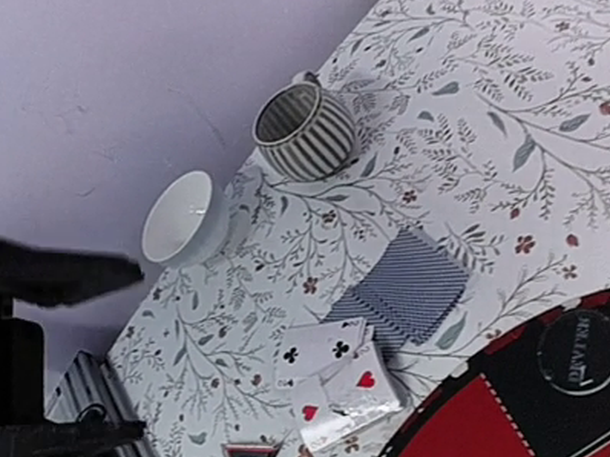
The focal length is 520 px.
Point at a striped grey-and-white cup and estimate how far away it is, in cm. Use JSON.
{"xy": [305, 126], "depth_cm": 48.6}
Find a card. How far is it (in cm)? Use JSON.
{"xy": [311, 348], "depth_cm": 46.5}
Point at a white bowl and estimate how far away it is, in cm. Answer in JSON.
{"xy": [186, 209], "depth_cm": 61.9}
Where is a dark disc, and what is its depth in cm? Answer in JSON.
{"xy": [581, 348], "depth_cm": 31.7}
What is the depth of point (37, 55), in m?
0.511
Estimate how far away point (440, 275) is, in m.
0.419
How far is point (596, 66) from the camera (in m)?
0.396
